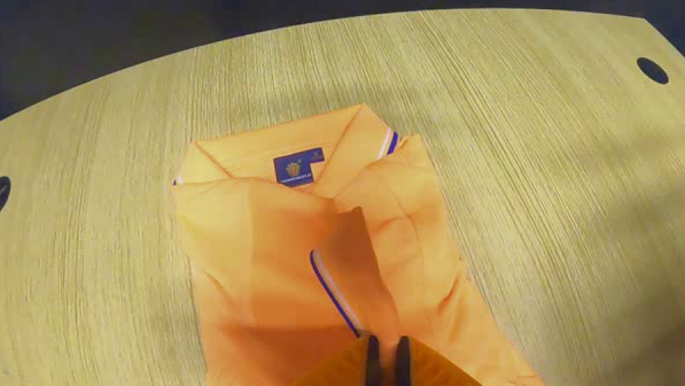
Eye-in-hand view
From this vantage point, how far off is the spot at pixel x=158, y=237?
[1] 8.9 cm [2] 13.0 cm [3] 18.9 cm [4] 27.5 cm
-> [4]
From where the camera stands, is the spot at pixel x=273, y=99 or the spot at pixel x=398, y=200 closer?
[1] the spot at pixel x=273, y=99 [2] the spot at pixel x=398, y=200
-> [2]
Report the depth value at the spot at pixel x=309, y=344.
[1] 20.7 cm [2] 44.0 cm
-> [1]
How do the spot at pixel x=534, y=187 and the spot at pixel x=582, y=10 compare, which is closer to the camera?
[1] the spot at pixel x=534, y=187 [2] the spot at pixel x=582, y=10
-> [1]
